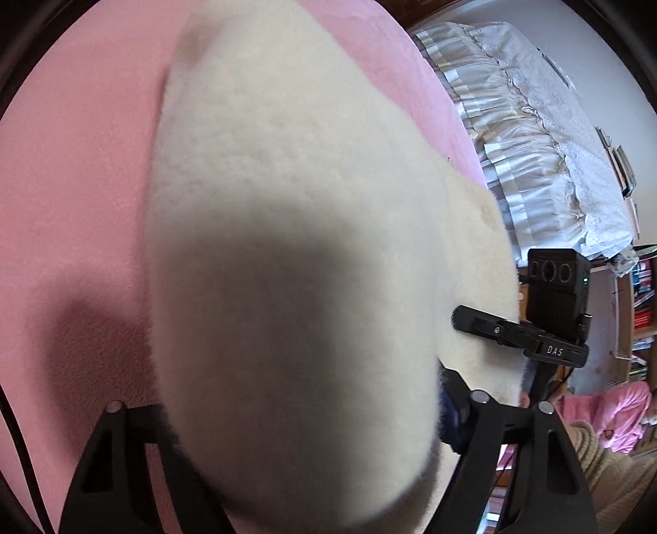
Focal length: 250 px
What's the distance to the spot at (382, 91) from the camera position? About 0.249 m
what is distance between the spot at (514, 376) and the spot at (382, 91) About 0.342 m
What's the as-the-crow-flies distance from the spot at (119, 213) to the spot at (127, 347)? About 0.053 m
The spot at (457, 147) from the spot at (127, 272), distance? About 0.512 m
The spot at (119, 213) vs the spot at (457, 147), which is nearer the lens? The spot at (119, 213)
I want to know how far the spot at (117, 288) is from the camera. About 0.071 m
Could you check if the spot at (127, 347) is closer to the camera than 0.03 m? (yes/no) No
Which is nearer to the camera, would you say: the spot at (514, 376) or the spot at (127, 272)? The spot at (127, 272)
